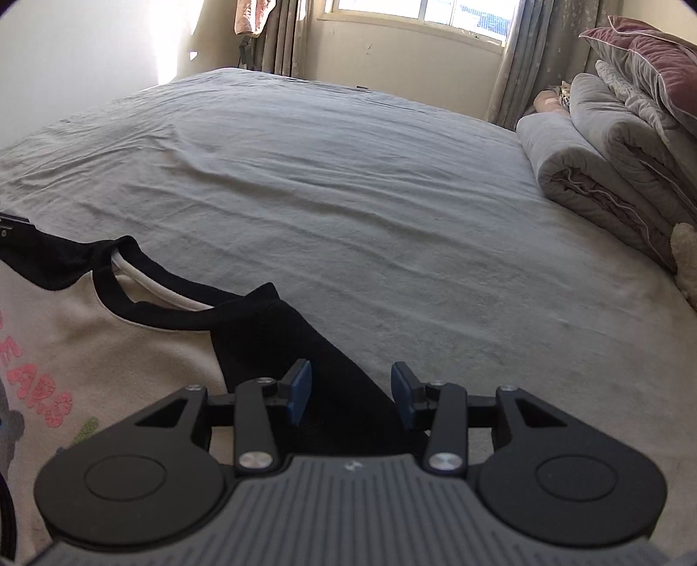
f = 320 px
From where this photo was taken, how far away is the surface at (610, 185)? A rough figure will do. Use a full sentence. The range from the camera to the surface at (610, 185) is 0.43 m.
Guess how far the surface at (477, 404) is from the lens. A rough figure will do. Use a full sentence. The depth of the surface at (477, 404) is 0.09 m.
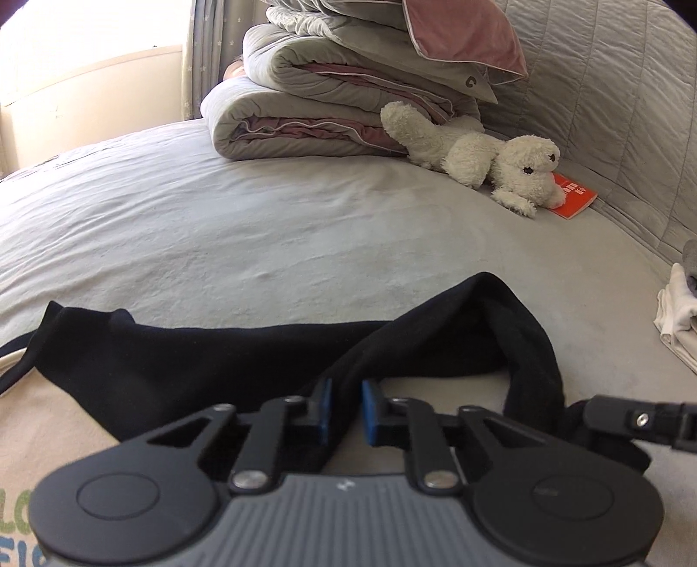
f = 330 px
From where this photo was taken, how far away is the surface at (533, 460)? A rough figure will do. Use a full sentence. The range from the camera to the surface at (533, 460) is 0.06 m.
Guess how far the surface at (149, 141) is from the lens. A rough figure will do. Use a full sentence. The depth of the surface at (149, 141) is 0.71 m.
